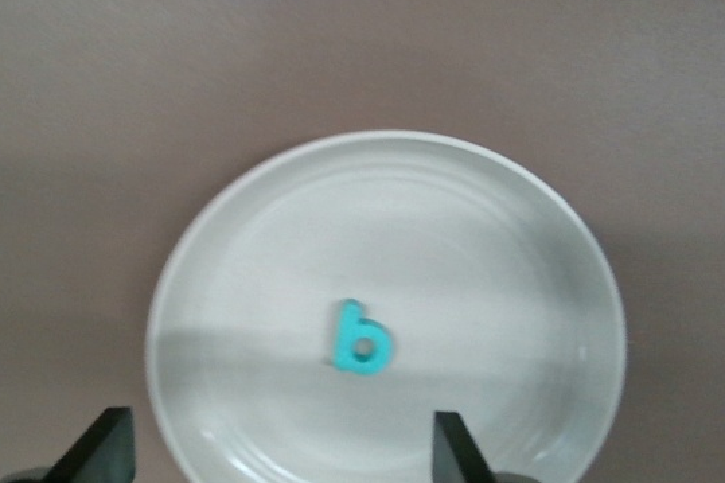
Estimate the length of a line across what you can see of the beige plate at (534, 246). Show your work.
Actual span: about 19.7 cm
Edges: (159, 425), (604, 256)
Span in pixels = sqrt((604 - 159)^2 + (425 - 256)^2) = 476 px
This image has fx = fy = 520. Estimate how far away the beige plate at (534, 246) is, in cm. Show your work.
Distance from the camera = focal length * actual span / span in pixels = 520 * 19.7 / 476 = 21.5 cm
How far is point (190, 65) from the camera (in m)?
0.217
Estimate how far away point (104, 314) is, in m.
0.240
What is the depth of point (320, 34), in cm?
21.3
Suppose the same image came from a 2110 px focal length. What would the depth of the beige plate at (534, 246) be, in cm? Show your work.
Distance from the camera = focal length * actual span / span in pixels = 2110 * 19.7 / 476 = 87.3 cm
